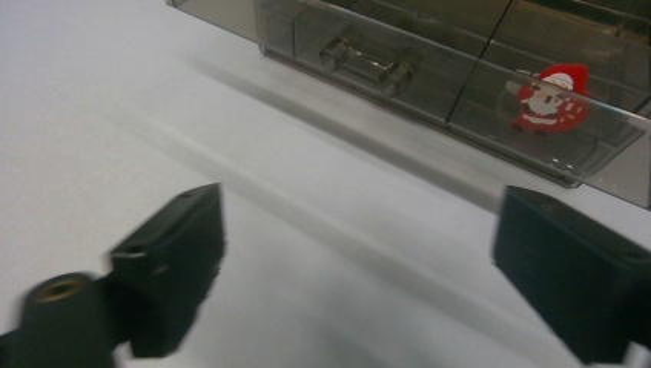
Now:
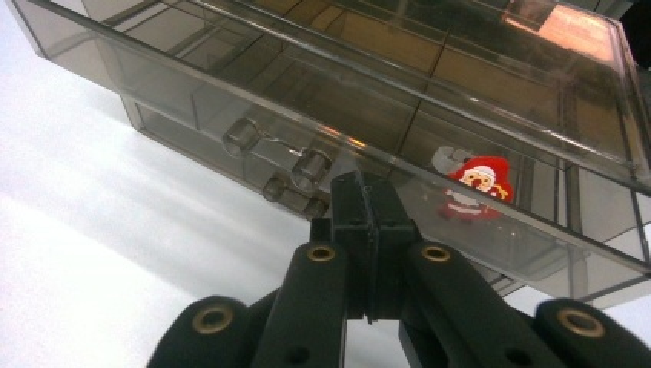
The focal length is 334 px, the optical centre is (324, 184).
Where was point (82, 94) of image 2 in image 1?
[214, 30]
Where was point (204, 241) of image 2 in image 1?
[320, 130]
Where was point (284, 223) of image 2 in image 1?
[383, 121]
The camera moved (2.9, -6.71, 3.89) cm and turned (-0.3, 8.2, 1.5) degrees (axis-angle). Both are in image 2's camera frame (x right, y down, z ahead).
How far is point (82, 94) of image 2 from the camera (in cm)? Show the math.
Match in image 1: (214, 30)
Lens distortion: small
With the camera's turn undone = (214, 30) rotated by (0.3, -8.2, -1.5) degrees = (153, 22)
Shift in y = 22 − 94 = -72 px
Pixels from centre = 22 − 184 = -162 px
Depth = (focal length × move down − pixels from centre × move ahead) / shift = (334 × (-6.71) − (-162) × 3.89) / (-72) = (-2241.14 − (-630.18)) / (-72) = -1610.96 / (-72) = 22.4 cm
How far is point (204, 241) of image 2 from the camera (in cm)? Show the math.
Match in image 1: (320, 130)
Lens distortion: small
With the camera's turn undone = (320, 130) rotated by (0.3, -8.2, -1.5) degrees = (270, 128)
Shift in y = 128 − 241 = -113 px
Pixels from centre = 128 − 184 = -56 px
Depth = (focal length × move down − pixels from centre × move ahead) / shift = (334 × (-6.71) − (-56) × 3.89) / (-113) = (-2241.14 − (-217.84)) / (-113) = -2023.3 / (-113) = 17.9 cm
